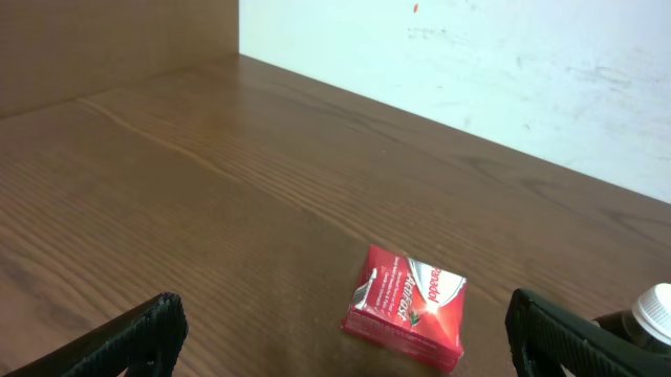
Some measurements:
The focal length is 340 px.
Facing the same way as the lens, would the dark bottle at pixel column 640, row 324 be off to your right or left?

right

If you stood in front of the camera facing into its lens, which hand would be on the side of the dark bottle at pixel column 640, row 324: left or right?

left

